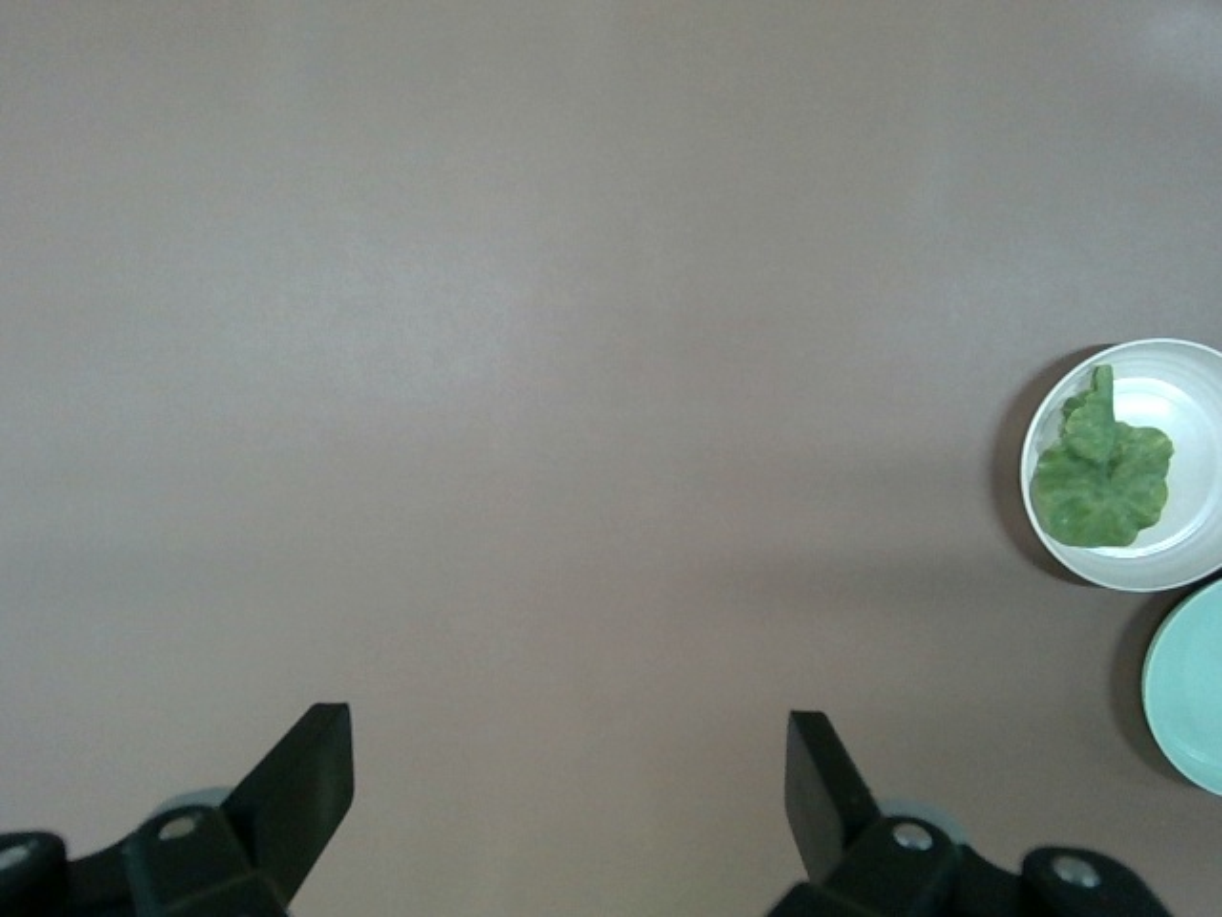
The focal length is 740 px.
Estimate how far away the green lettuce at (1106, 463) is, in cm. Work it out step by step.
True size ≈ 10.1 cm
Opposite edges: (1057, 441), (1168, 492)
Apparent size = √((1168 − 1057)² + (492 − 441)²) = 122 px
Distance from the camera = focal length × true size / apparent size = 740 × 10.1 / 122 = 61.3 cm
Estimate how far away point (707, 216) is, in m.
0.588
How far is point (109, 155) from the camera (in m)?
0.601
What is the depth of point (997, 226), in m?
0.580
